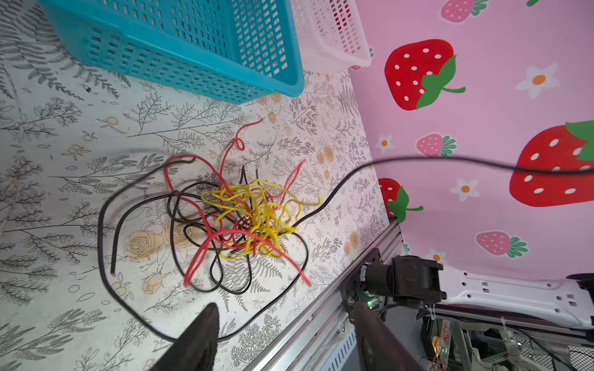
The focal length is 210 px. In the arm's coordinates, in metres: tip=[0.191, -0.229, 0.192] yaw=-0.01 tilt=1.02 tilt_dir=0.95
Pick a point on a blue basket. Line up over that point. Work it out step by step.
Blue basket: pixel (232, 32)
Where the gripper would land: (168, 288)
Gap right in the picture: about 0.033 m
Gap up in the picture: about 0.359 m
Picture right, in the arm's axes = (cos(yaw), sin(yaw)) = (cos(-0.01), sin(-0.01)) = (1.000, -0.010)
Picture up, in the arm's axes = (-sin(yaw), cos(yaw)) = (0.010, 1.000)
Move = gap right * picture right + gap up * picture up = 0.033 * (1.000, -0.010) + 0.359 * (0.010, 1.000) = (0.037, 0.359) m
New position = tip + move = (0.191, -0.229) + (0.037, 0.359) = (0.228, 0.130) m
Distance to move = sqrt(0.037^2 + 0.359^2) = 0.361 m
Lined up before the move (within 0.02 m)? 0.361 >= 0.02, so no
